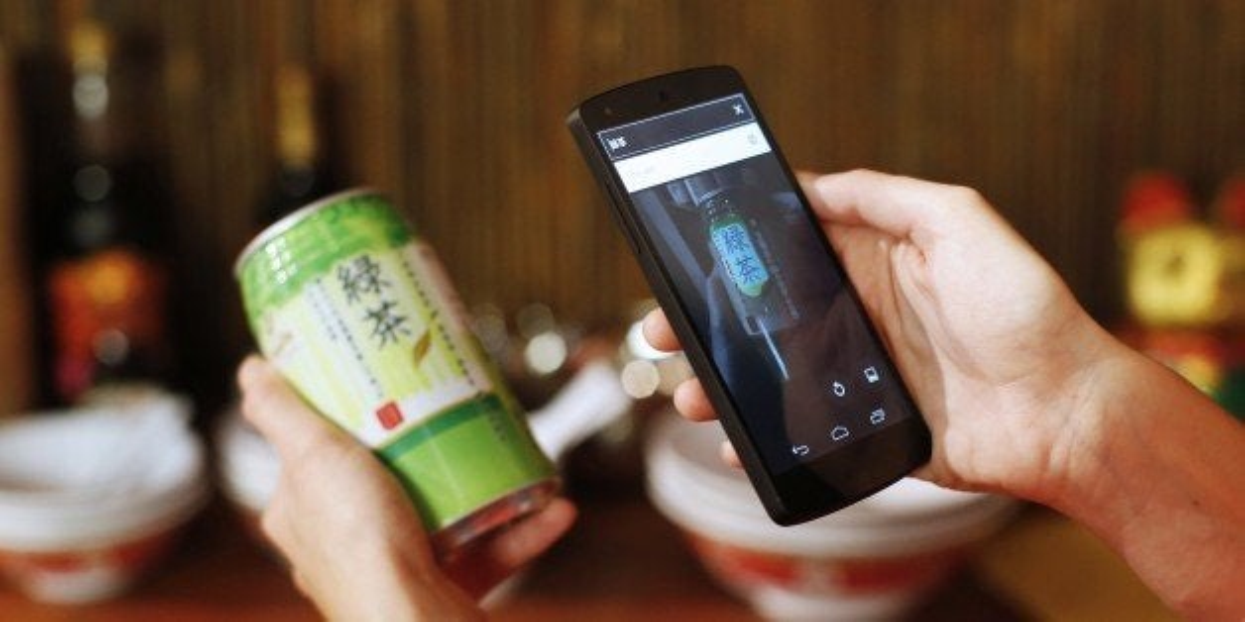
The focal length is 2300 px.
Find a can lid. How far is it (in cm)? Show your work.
Position in the image: (296, 220)
Edge pixels: (234, 262), (375, 189)
Size in pixels = sqrt((375 - 234)**2 + (262 - 189)**2) = 159 px
Real size ~ 4.8 cm
Distance = focal length * real size / size in pixels = 2300 * 4.8 / 159 = 69.4 cm
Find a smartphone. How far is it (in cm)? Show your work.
Position in the image: (754, 290)
Edge pixels: (639, 84), (865, 496)
Size in pixels = sqrt((865 - 639)**2 + (496 - 84)**2) = 470 px
Real size ~ 14.6 cm
Distance = focal length * real size / size in pixels = 2300 * 14.6 / 470 = 71.4 cm
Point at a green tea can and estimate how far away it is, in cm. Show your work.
Position in the image: (393, 361)
Edge pixels: (282, 218), (512, 516)
Size in pixels = sqrt((512 - 282)**2 + (516 - 218)**2) = 376 px
Real size ~ 11.3 cm
Distance = focal length * real size / size in pixels = 2300 * 11.3 / 376 = 69.1 cm
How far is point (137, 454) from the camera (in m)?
0.906
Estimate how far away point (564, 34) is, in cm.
99.8
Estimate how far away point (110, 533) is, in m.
0.853
